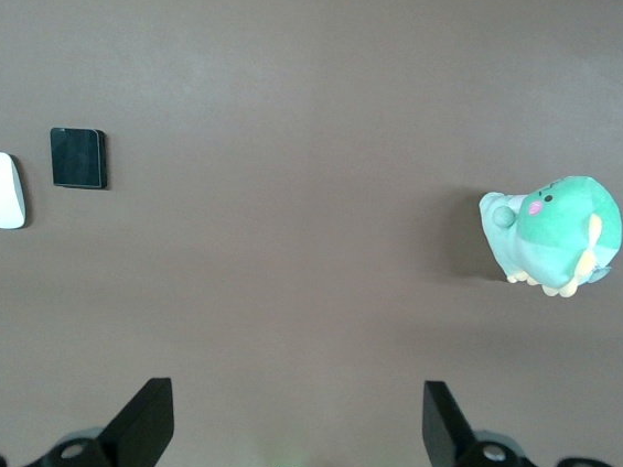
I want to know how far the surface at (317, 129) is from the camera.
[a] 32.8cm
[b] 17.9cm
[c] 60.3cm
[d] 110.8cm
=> c
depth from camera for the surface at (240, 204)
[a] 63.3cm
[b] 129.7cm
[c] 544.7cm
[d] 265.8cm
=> a
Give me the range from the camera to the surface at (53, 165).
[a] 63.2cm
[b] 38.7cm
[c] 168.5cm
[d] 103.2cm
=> a
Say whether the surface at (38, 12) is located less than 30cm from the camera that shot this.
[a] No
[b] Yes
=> a
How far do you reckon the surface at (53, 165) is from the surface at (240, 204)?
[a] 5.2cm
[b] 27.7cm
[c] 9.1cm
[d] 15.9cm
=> b
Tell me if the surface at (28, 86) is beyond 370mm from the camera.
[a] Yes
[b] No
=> a
